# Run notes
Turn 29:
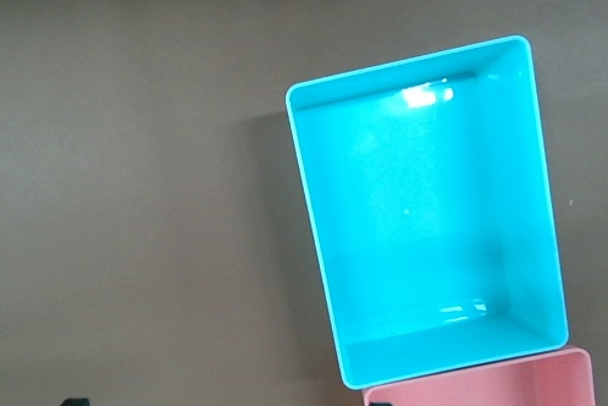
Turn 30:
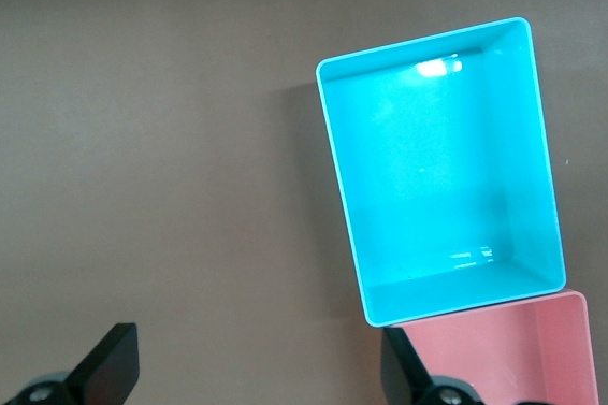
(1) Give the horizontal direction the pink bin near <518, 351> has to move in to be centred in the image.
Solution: left
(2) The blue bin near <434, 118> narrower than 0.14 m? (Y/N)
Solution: N
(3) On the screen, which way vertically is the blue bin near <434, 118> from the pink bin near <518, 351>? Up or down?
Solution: up
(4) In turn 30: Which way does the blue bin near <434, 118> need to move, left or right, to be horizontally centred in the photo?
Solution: left
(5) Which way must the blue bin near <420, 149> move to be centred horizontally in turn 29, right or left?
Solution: left
